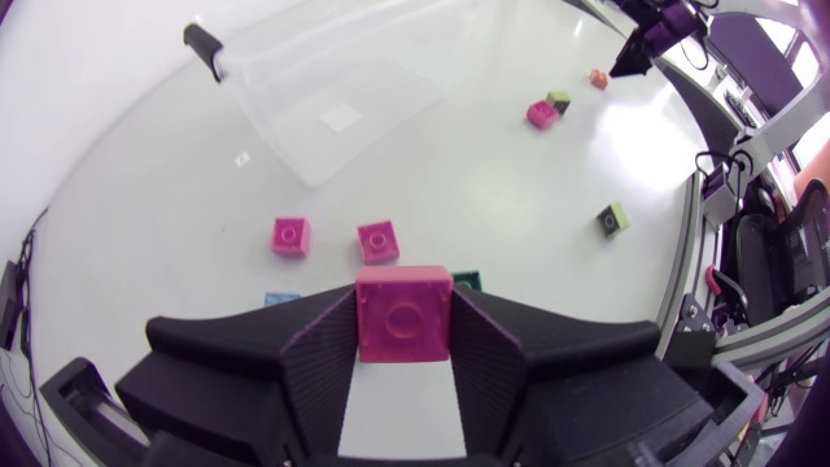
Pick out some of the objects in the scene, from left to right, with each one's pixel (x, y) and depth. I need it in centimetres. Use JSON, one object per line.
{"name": "clear plastic bin", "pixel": [322, 82], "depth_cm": 36.9}
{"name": "green toy block", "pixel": [468, 279], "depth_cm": 24.2}
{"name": "green toy block", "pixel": [560, 100], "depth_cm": 34.7}
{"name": "green toy block", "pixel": [612, 219], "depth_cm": 27.0}

